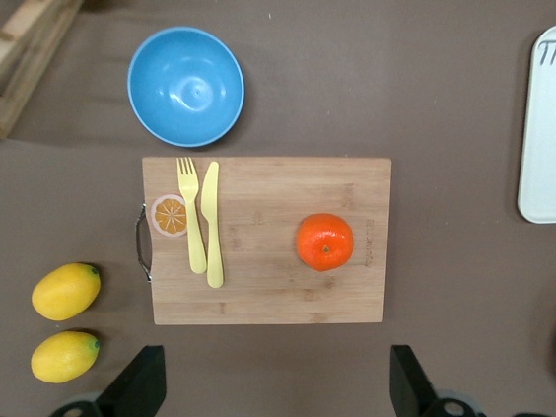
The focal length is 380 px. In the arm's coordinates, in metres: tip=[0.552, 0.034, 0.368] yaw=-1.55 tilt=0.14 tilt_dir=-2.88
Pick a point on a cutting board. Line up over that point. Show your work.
Cutting board: at (267, 194)
Where the gripper would land: (286, 196)
Offset right in the image ≈ -0.025 m
Offset up in the image ≈ 0.003 m
Image right, in the arm's axes = (cos(yaw), sin(yaw)) = (cos(-1.55), sin(-1.55)) = (0.021, -1.000)
Image up, in the arm's axes = (-sin(yaw), cos(yaw)) = (1.000, 0.021)
Move = offset right × image right + offset up × image up = -0.025 × (0.021, -1.000) + 0.003 × (1.000, 0.021) = (0.002, 0.025) m
New position = tip + move = (0.552, 0.034) + (0.002, 0.025) = (0.554, 0.059) m
Length of the move = √(0.002² + 0.025²) = 0.025 m
Lined up before moving (within 0.02 m)? 0.025 ≥ 0.02, so no
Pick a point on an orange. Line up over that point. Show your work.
Orange: at (324, 240)
Where the gripper would land: (286, 196)
Offset right in the image ≈ 0.047 m
Offset up in the image ≈ -0.046 m
Image right, in the arm's axes = (cos(yaw), sin(yaw)) = (cos(-1.55), sin(-1.55)) = (0.021, -1.000)
Image up, in the arm's axes = (-sin(yaw), cos(yaw)) = (1.000, 0.021)
Move = offset right × image right + offset up × image up = 0.047 × (0.021, -1.000) + (-0.046) × (1.000, 0.021) = (-0.045, -0.048) m
New position = tip + move = (0.552, 0.034) + (-0.045, -0.048) = (0.507, -0.014) m
Length of the move = √((-0.045)² + (-0.048)²) = 0.066 m
Lined up before moving (within 0.02 m)? 0.066 ≥ 0.02, so no
